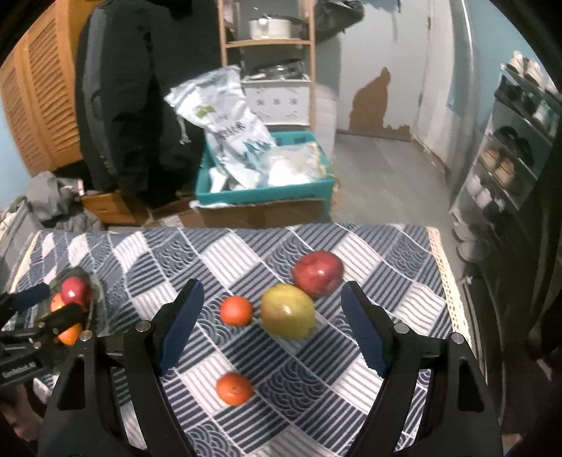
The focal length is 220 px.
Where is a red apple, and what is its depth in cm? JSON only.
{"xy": [319, 273], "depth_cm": 28.0}
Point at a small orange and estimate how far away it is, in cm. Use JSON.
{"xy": [235, 389], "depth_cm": 20.0}
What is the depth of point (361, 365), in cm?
24.1
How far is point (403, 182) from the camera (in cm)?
110.0
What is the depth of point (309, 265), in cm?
28.8
